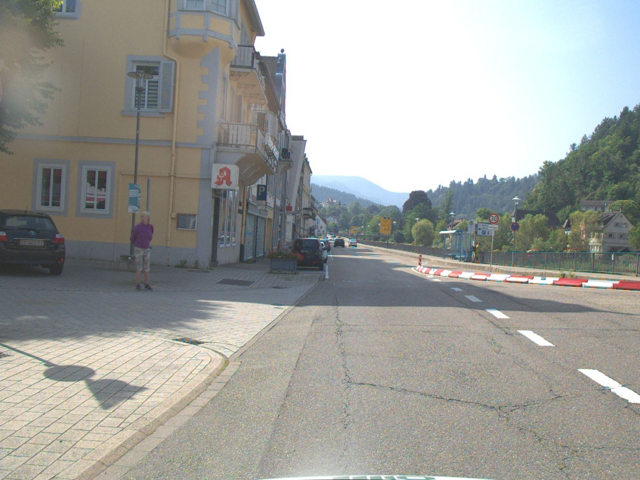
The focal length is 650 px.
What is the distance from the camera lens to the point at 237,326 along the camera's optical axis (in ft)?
35.2

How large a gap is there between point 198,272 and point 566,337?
43.6 feet

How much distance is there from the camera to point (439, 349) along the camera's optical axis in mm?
8610

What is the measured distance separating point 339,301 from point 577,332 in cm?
579

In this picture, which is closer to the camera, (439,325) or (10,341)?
(10,341)

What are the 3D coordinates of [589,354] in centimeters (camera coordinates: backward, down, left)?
(-835, 144, -355)

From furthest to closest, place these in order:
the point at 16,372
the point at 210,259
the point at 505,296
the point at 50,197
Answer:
1. the point at 50,197
2. the point at 210,259
3. the point at 505,296
4. the point at 16,372

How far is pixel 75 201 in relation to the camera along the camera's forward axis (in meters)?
22.8

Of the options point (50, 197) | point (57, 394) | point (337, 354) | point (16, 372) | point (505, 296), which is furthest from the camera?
point (50, 197)

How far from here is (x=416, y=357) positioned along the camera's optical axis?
25.9 ft

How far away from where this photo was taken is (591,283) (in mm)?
20953

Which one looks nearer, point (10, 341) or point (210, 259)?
point (10, 341)

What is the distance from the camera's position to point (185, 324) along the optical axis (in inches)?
417

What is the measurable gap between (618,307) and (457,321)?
448 centimetres

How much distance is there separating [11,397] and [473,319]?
799 cm

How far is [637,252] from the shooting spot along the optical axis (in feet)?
82.0

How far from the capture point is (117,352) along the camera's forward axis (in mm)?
8005

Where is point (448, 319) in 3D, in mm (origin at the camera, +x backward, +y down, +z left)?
(-11611, 1365, -2326)

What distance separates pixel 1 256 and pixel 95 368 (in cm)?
1005

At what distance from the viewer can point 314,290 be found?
1747 centimetres

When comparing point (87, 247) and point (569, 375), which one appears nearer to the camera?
point (569, 375)

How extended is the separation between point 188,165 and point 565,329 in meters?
15.2

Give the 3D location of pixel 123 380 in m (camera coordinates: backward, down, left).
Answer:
(-6.58, 1.34, 1.96)
